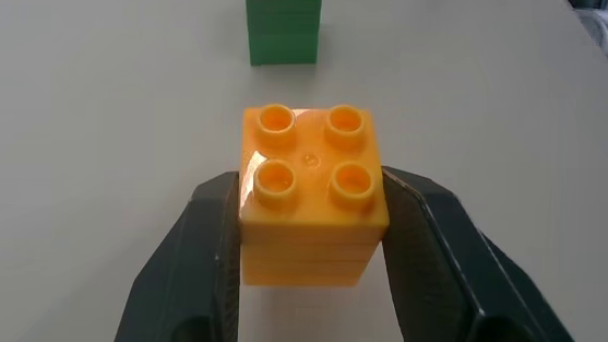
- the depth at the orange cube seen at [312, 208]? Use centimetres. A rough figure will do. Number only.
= 9
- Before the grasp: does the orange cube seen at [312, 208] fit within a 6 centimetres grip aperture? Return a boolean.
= true
